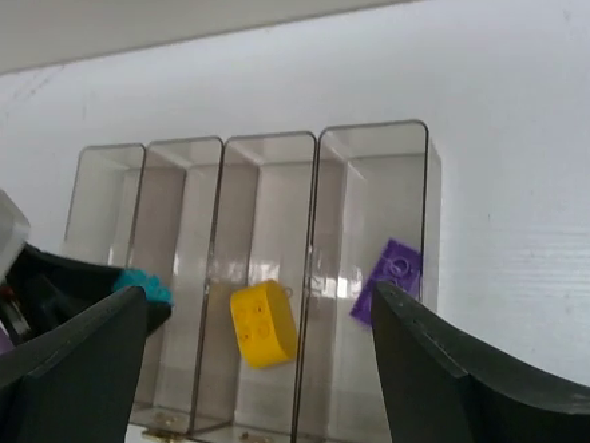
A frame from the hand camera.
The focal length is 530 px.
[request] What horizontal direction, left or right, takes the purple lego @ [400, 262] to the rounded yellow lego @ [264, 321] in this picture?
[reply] Left.
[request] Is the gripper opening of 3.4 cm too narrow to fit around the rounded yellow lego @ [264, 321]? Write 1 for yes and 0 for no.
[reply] 1
